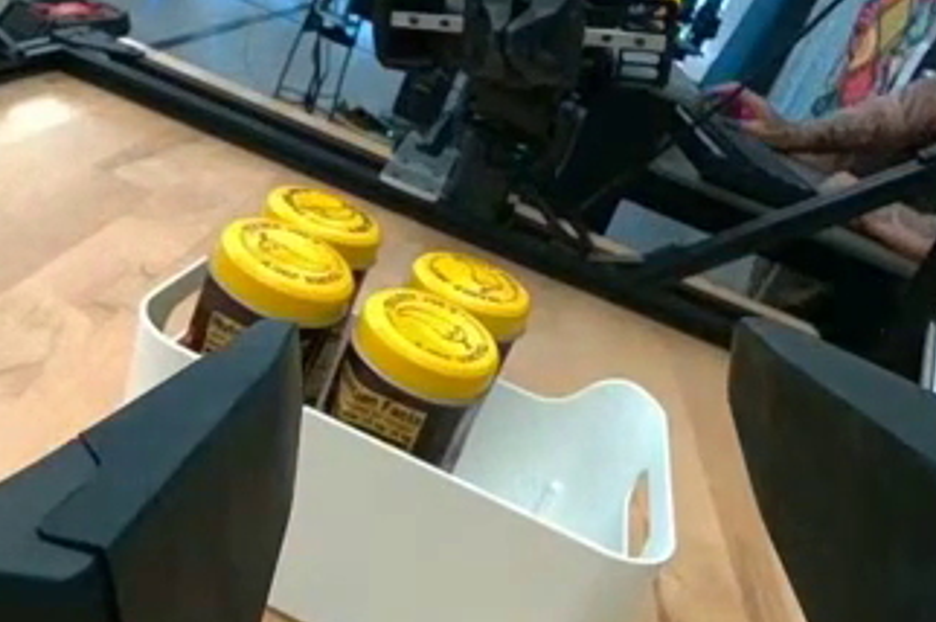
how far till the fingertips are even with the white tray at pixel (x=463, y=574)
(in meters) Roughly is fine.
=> 0.14 m.
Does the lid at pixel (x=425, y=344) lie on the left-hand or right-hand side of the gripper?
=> Left.
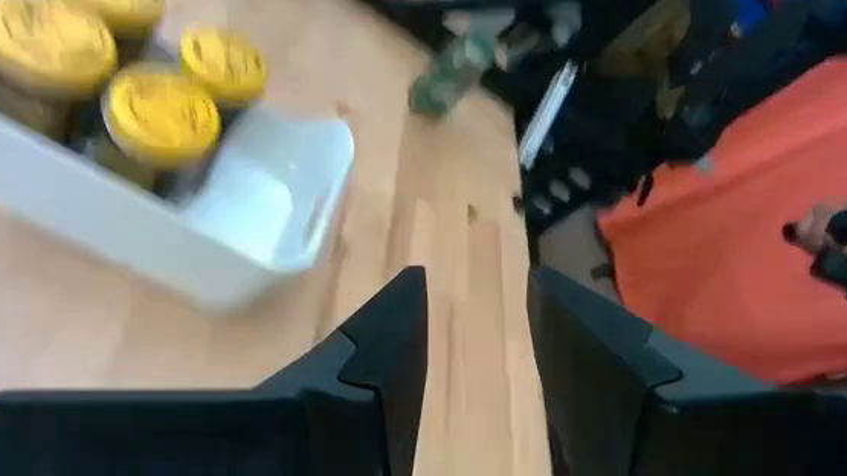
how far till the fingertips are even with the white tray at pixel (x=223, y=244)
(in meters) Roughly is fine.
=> 0.13 m.
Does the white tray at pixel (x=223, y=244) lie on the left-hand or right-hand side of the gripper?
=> Left.
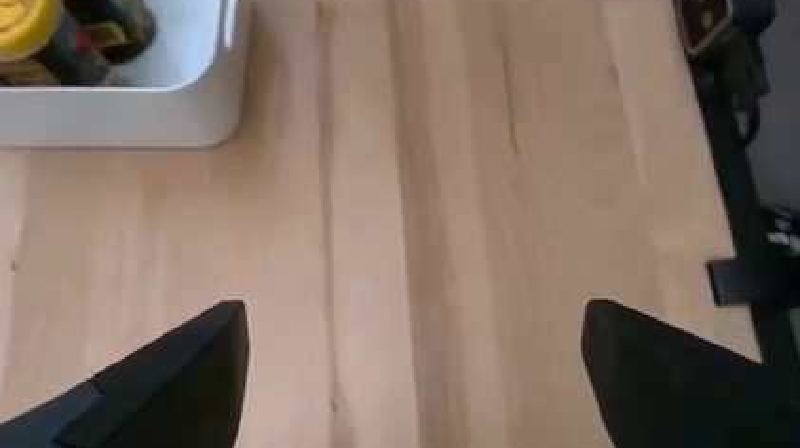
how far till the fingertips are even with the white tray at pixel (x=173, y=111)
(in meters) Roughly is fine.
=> 0.23 m.
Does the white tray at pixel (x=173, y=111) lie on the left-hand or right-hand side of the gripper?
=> Left.
